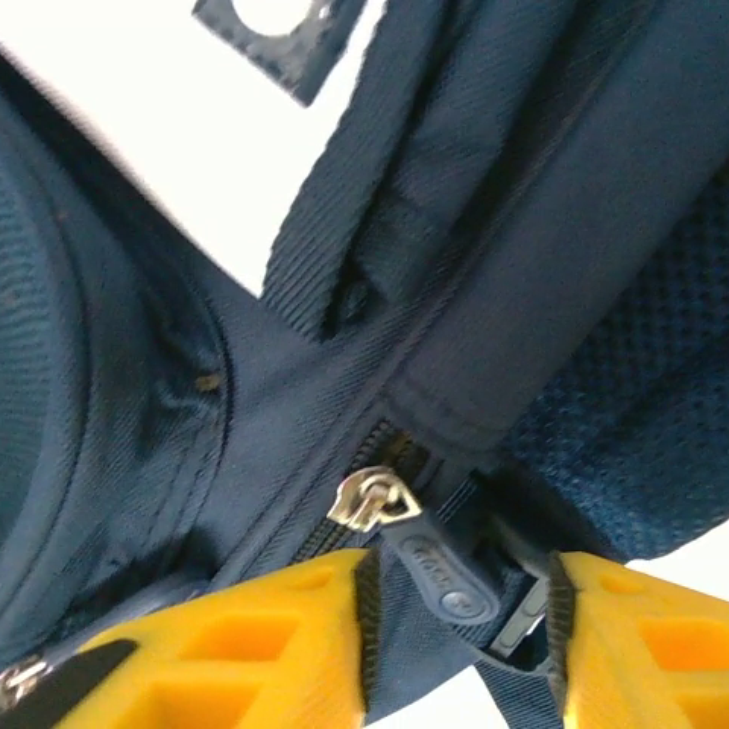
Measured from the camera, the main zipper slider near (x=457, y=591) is ten centimetres away.
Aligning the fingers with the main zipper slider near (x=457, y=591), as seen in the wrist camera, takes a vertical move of one centimetre down.
